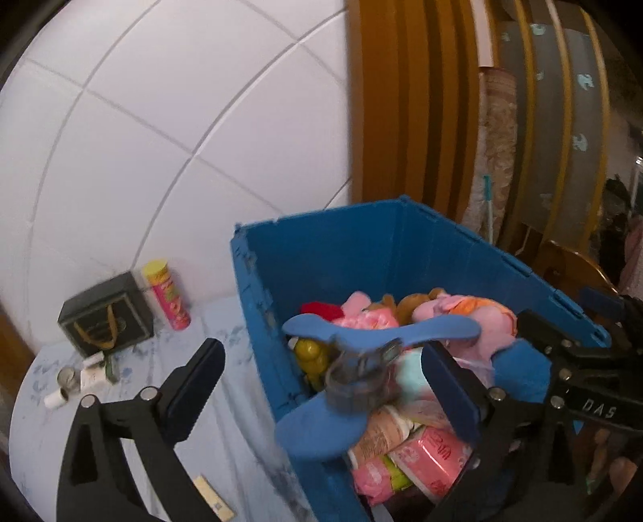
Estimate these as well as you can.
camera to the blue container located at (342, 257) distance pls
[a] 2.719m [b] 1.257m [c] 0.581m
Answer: [c]
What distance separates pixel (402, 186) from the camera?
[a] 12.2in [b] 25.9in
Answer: [b]
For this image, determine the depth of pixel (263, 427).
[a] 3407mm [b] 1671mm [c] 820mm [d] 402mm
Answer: [d]
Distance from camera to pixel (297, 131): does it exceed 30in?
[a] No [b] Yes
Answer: [a]
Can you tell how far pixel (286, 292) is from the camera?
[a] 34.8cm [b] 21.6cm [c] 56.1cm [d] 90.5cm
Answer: [c]
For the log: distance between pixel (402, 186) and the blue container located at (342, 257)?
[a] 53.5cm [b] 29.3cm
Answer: [b]
